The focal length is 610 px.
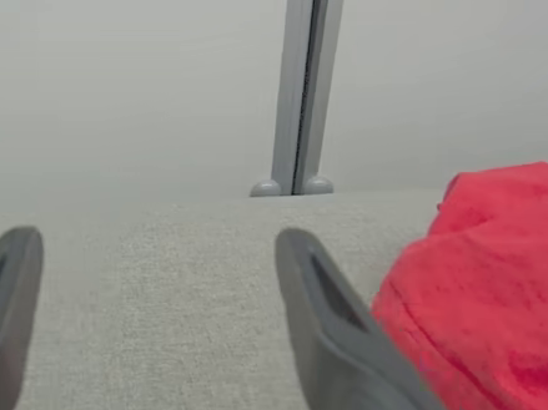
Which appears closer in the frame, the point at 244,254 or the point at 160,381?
the point at 160,381

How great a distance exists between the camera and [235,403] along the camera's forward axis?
275 mm

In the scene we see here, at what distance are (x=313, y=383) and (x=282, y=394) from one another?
0.673ft

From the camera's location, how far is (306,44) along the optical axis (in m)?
0.72

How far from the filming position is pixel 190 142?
734 millimetres

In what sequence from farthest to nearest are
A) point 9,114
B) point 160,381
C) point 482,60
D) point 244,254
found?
point 482,60 > point 9,114 > point 244,254 > point 160,381

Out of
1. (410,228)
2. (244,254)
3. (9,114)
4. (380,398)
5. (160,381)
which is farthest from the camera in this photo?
(9,114)

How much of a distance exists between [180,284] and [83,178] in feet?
1.35

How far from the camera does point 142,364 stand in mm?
290

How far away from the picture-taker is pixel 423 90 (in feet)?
2.58

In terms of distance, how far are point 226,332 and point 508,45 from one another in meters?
0.61

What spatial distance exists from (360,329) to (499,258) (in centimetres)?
19.7

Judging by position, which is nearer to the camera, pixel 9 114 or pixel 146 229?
pixel 146 229

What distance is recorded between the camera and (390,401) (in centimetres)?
7.4

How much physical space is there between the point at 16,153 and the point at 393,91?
46.3cm

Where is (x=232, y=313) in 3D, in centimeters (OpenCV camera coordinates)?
(-2.3, 5.9, 33.3)

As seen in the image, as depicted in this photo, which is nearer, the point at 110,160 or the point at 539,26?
the point at 110,160

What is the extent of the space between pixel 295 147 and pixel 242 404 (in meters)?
0.53

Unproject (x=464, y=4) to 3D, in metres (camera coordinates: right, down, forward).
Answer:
(0.218, -0.233, 0.745)

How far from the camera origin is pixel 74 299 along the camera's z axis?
33.3 cm

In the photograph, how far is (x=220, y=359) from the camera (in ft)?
0.98

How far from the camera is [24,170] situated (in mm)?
695

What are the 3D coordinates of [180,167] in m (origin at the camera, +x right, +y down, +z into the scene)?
(-0.116, -0.046, 0.745)
